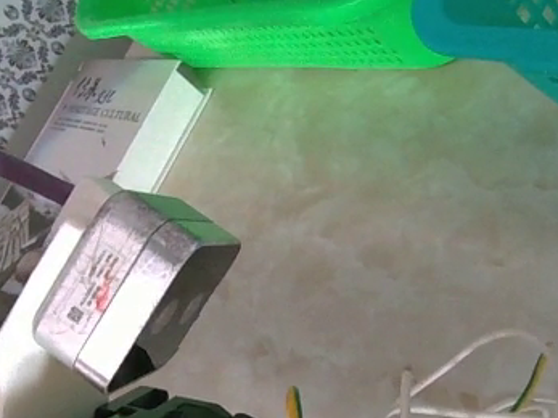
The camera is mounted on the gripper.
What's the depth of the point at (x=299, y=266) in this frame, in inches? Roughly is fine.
approximately 15 in

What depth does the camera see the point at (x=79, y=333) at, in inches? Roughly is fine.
approximately 6 in

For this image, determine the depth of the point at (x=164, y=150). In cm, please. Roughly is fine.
approximately 51 cm

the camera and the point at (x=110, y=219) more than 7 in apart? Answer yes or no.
no

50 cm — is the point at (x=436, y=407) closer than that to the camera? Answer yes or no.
yes

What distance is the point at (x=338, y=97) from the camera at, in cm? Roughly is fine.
approximately 44 cm

